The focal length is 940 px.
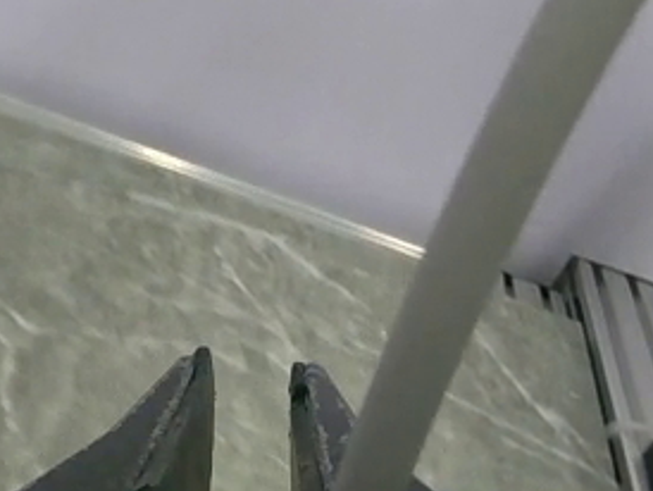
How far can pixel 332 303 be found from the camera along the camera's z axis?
0.553 metres

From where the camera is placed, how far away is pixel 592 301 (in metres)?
0.663

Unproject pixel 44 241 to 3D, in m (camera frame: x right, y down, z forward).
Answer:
(-0.153, -0.002, 0.501)

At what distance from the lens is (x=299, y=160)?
26.62 inches

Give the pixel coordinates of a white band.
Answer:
[518,148]

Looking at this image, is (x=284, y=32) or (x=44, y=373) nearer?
(x=44, y=373)

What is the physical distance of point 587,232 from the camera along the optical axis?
2.276ft

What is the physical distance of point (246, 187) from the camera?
633 mm

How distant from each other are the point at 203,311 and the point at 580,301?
1.012 feet

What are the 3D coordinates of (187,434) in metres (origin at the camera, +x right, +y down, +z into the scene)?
(-0.017, 0.023, 0.110)

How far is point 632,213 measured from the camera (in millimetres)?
682

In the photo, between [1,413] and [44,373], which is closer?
[1,413]

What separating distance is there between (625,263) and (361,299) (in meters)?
0.247

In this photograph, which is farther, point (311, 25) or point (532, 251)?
point (532, 251)

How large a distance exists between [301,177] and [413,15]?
14.3cm

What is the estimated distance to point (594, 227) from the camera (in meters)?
0.691

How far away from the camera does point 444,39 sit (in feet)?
2.037

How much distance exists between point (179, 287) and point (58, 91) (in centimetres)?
22.6
